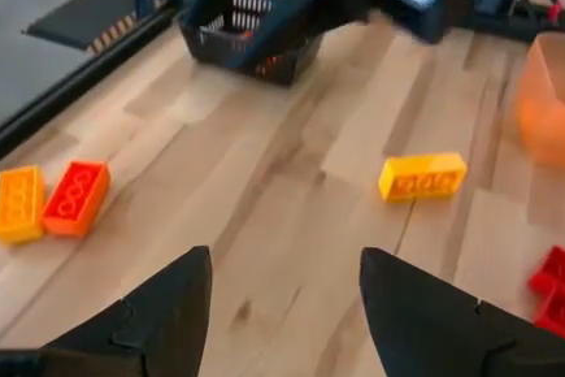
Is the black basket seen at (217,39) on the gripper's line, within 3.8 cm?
Nope
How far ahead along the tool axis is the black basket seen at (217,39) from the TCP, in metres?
About 0.390 m
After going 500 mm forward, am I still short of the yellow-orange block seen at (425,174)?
Nope
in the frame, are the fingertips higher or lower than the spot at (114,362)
Higher
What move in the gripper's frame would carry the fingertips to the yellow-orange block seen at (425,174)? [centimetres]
Right: 13.4 cm, down: 5.0 cm, forward: 23.4 cm
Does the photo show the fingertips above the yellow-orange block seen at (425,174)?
Nope
